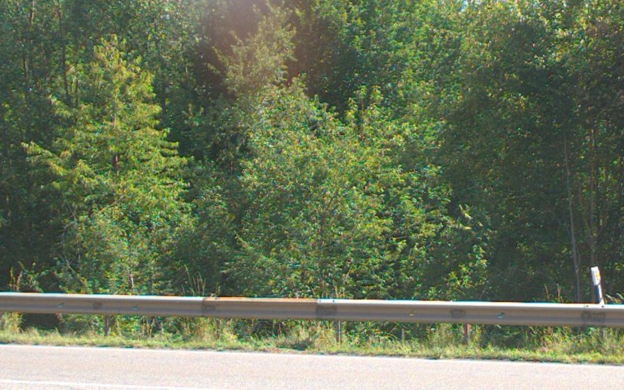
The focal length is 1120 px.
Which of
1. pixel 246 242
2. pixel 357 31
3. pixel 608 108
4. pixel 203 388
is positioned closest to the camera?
pixel 203 388

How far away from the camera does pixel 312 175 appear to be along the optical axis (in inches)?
992

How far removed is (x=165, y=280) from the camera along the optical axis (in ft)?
84.6

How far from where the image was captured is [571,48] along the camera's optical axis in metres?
19.8

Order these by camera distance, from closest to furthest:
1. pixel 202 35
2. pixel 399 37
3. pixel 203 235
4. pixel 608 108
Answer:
pixel 608 108
pixel 203 235
pixel 399 37
pixel 202 35

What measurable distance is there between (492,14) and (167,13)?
625 inches

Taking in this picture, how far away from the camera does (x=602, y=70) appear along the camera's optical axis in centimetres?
1980

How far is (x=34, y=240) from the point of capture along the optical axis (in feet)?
124

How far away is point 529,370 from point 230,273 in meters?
12.7

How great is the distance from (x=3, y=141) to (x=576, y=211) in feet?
79.8

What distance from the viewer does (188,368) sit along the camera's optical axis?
1434 centimetres

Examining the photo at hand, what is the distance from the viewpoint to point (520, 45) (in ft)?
65.3

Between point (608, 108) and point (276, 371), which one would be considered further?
point (608, 108)

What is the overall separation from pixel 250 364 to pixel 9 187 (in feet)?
82.6

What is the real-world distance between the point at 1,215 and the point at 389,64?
523 inches

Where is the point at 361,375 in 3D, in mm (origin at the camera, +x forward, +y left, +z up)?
(13480, -598, -2077)

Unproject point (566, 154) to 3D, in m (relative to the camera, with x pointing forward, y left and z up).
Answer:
(20.04, -4.61, 0.72)

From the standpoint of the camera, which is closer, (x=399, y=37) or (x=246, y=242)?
(x=246, y=242)

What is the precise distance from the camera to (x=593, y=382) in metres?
12.5

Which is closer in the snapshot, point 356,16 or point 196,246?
point 196,246

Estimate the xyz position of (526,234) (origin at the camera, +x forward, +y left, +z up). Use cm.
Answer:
(2080, -403, -70)

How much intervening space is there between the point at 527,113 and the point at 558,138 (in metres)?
0.73

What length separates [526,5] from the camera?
21.4m
